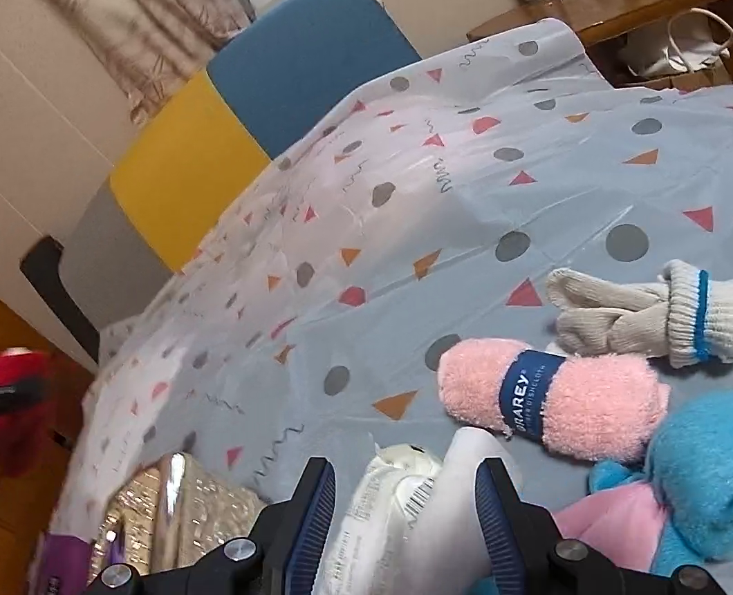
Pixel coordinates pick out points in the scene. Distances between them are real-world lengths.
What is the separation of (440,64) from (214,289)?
1.826ft

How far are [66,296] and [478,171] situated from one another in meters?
1.309

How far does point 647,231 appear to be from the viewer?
24.8cm

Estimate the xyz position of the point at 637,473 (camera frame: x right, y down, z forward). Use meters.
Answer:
(0.114, 0.071, 0.140)

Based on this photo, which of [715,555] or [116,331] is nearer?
[715,555]

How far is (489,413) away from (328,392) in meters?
0.169

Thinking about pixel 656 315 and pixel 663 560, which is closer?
pixel 663 560

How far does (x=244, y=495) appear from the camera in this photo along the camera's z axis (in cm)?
27.3

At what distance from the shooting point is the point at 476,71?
582mm

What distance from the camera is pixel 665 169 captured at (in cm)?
27.3

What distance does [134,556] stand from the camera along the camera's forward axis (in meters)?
0.192

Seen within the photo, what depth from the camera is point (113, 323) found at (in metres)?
1.091

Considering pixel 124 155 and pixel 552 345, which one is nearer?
pixel 552 345

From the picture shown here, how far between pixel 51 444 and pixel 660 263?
1.723 m

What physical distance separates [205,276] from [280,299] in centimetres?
39.7

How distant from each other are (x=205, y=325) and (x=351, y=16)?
2.244 feet

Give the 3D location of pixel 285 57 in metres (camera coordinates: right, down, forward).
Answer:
(-0.181, -0.518, 0.797)

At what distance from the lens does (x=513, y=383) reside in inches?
7.93

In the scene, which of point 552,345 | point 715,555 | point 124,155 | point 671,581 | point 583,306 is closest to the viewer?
point 671,581

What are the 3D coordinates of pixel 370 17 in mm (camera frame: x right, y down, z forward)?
(-5, -598, 759)

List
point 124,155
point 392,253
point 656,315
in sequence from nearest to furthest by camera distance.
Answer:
point 656,315
point 392,253
point 124,155

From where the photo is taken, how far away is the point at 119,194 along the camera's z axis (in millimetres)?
936

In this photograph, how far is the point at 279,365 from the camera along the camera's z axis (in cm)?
42.2
